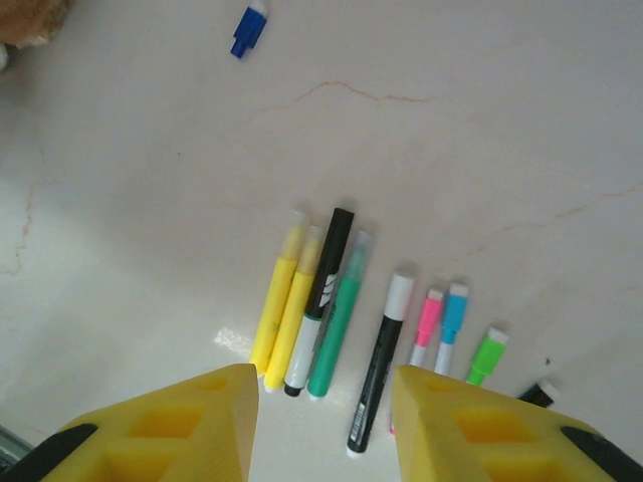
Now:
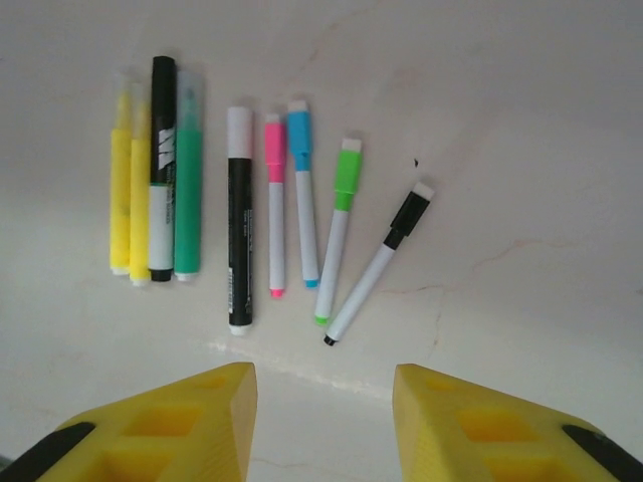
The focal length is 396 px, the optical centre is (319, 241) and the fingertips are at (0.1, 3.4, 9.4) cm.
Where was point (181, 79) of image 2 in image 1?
[357, 235]
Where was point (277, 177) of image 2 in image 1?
[424, 342]
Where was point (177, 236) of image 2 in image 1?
[318, 364]
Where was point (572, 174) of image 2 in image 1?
out of view
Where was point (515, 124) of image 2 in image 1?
out of view
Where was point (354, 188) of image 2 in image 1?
[489, 371]
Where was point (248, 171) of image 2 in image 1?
[399, 331]
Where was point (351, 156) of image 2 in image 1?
[497, 347]
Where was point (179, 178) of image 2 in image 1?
[334, 318]
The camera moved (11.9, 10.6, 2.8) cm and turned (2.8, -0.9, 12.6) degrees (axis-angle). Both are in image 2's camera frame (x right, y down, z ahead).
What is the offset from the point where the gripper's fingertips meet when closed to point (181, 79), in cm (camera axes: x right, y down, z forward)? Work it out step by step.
In image 1: (357, 235)
Lens distortion: small
Corrected for the turn = (357, 235) rotated by (-2.8, 0.9, -12.6) degrees = (363, 245)
Parallax in x = 363 - 181 = 182 px
Pixels from centre = 363 - 319 = 44 px
Depth = (focal length * move right - pixels from centre * move ahead) / parallax = (396 * 11.9 - 44 * 2.8) / 182 = (4712.4 - 123.2) / 182 = 4589.2 / 182 = 25.2 cm
Right of the camera = (x - centre x) * depth / focal length = (181 - 319) * 25.2 / 396 = -8.8 cm
Down from the camera = (y - centre y) * depth / focal length = (79 - 241) * 25.2 / 396 = -10.3 cm
Offset = (right, down, depth) - fingertips = (-8.8, -10.3, 25.2) - (0.1, 3.4, 9.4) = (-8.9, -13.7, 15.8) cm
Is that point where the fingertips would close? no
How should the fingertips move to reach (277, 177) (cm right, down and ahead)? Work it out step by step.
In image 1: (424, 342)
Lens distortion: small
Corrected for the turn = (424, 342) rotated by (-2.8, 0.9, -12.6) degrees = (454, 337)
Parallax in x = 454 - 277 = 177 px
Pixels from centre = 454 - 319 = 135 px
Depth = (focal length * move right - pixels from centre * move ahead) / parallax = (396 * 11.9 - 135 * 2.8) / 177 = (4712.4 - 378) / 177 = 4334.4 / 177 = 24.5 cm
Right of the camera = (x - centre x) * depth / focal length = (277 - 319) * 24.5 / 396 = -2.6 cm
Down from the camera = (y - centre y) * depth / focal length = (177 - 241) * 24.5 / 396 = -4.0 cm
Offset = (right, down, depth) - fingertips = (-2.6, -4.0, 24.5) - (0.1, 3.4, 9.4) = (-2.7, -7.4, 15.1) cm
Is that point where the fingertips would close? no
